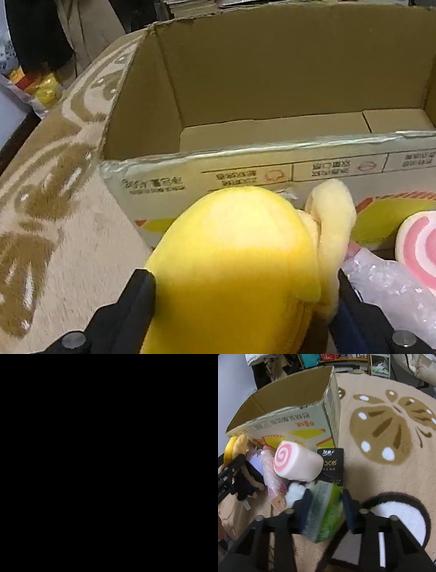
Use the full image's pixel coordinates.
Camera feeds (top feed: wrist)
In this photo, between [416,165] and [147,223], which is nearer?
[416,165]

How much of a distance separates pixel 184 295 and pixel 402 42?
251 mm

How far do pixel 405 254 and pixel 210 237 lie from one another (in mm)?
112

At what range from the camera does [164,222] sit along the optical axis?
0.519ft

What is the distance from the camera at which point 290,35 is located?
0.226m

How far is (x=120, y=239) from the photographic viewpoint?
9.24 inches

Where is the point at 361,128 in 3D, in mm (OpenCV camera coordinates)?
(128, -45, 270)

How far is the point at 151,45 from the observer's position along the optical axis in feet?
0.724

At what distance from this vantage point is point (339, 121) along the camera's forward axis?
27.8cm

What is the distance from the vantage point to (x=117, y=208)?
0.257 meters

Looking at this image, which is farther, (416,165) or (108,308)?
(416,165)

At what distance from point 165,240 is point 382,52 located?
0.228 metres

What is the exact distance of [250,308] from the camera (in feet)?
0.307

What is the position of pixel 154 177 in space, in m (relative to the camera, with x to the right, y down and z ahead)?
(-0.026, 0.000, 0.130)

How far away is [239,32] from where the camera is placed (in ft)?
0.740

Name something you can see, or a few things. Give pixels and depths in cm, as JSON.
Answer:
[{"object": "open cardboard box", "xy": [328, 169], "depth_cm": 12.7}, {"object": "yellow-headed plush doll", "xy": [237, 301], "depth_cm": 9.7}]

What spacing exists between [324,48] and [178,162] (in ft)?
0.577

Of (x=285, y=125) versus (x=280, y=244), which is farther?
(x=285, y=125)
